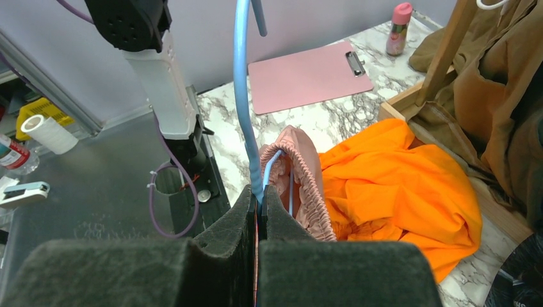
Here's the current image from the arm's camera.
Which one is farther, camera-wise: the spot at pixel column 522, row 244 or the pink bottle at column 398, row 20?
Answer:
the pink bottle at column 398, row 20
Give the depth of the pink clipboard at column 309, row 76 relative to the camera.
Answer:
76.6 cm
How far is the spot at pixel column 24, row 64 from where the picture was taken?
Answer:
59.6 cm
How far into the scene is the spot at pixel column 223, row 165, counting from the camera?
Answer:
64.7 cm
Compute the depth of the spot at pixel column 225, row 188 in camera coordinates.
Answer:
60.8 cm
